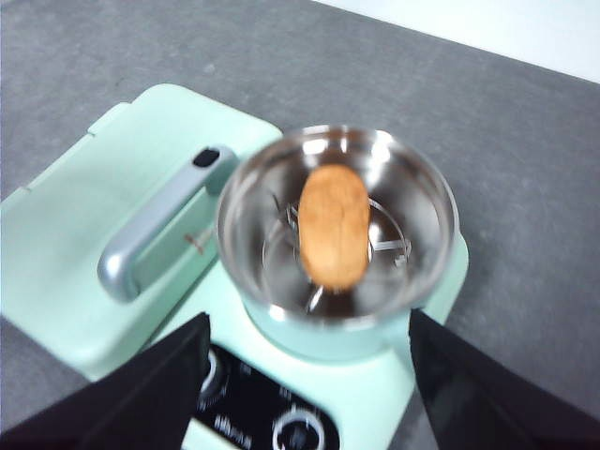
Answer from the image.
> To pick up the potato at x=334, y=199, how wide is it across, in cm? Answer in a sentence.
A gripper closing on the potato at x=334, y=199 needs an opening of about 4.6 cm.
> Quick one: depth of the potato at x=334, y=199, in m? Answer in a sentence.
The distance from the camera to the potato at x=334, y=199 is 0.287 m.
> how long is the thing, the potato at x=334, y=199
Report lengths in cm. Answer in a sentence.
In real life, the potato at x=334, y=199 is about 9.1 cm long.
